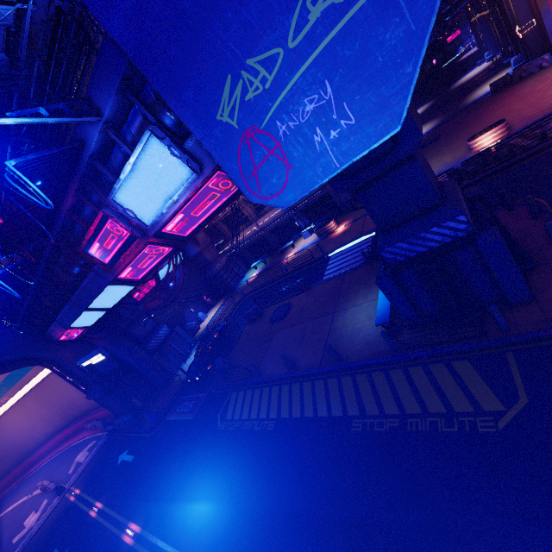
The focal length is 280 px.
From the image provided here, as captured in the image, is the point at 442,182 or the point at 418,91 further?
the point at 418,91

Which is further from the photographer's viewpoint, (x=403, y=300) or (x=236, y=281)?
(x=236, y=281)

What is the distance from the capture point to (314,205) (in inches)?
1187

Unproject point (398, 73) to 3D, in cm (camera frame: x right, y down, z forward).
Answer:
(214, -355, 484)

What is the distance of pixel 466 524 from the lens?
6277 millimetres

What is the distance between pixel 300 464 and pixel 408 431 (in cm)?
422

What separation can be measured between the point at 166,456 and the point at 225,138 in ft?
60.7

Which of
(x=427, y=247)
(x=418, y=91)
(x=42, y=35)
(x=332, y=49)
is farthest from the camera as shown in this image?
(x=418, y=91)

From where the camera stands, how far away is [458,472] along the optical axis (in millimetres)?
7066

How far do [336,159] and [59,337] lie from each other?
85.2 feet

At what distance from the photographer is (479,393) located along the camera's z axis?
8078 millimetres

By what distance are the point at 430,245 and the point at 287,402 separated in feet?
30.7

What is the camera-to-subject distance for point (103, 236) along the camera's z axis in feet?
35.0

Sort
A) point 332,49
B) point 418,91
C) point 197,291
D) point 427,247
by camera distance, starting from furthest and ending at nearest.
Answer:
point 418,91
point 197,291
point 427,247
point 332,49

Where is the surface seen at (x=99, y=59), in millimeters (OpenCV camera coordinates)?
(-4254, -5231, 6656)

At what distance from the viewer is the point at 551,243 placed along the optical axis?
994 cm

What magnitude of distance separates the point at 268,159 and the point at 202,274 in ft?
106

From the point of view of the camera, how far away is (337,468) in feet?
30.3

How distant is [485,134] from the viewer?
18359 mm

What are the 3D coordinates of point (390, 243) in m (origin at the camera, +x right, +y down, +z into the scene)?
(4.15, -1.17, 10.02)

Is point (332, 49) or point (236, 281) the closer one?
point (332, 49)

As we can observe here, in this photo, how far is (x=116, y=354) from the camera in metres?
24.1

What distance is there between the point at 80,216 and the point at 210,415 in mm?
13052
